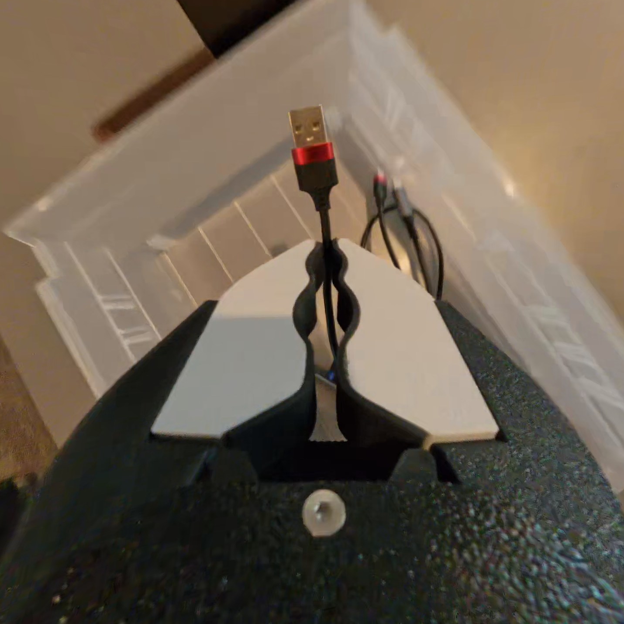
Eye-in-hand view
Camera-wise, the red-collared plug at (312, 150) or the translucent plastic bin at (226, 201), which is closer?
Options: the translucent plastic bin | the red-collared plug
the red-collared plug
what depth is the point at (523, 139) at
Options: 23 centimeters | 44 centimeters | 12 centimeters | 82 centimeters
23 centimeters
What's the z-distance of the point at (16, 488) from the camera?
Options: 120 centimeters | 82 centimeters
120 centimeters
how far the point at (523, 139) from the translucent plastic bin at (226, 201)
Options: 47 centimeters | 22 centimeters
22 centimeters
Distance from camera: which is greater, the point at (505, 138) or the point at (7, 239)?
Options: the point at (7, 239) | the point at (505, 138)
the point at (7, 239)
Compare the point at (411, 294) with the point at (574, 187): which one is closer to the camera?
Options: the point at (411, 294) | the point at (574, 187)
the point at (411, 294)
